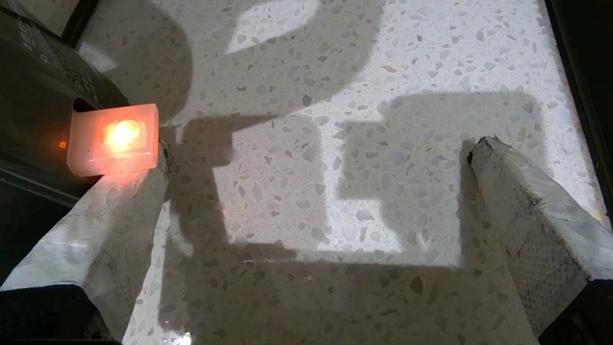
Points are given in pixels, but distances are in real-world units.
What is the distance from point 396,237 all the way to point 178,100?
0.092 metres

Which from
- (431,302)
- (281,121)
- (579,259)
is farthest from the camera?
(281,121)

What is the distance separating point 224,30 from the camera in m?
0.156

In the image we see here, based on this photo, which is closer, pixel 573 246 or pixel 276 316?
pixel 573 246

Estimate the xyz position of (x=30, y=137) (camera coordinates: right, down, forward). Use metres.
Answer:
(-0.060, -0.008, 0.083)

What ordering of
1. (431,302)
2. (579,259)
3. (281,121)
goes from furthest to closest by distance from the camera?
(281,121)
(431,302)
(579,259)

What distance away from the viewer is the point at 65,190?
93mm

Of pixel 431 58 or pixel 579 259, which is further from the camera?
pixel 431 58

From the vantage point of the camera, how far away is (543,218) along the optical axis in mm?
91

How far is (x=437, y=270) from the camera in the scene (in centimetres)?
11.9

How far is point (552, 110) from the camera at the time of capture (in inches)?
5.15

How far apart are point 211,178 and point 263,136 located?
0.023 metres

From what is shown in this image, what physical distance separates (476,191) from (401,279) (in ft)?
0.117

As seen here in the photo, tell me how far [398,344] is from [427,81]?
0.084 meters

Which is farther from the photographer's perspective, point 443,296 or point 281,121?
point 281,121

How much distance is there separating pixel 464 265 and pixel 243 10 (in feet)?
0.401

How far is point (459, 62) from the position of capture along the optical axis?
14.0 centimetres

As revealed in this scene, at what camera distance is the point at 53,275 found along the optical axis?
0.241 ft

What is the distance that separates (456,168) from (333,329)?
6.2cm

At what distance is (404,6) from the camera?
15.0 cm

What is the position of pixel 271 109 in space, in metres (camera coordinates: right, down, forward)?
(-0.013, -0.022, 0.142)

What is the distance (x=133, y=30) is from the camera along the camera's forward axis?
0.526ft

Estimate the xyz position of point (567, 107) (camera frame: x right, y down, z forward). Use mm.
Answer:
(83, -21, 131)
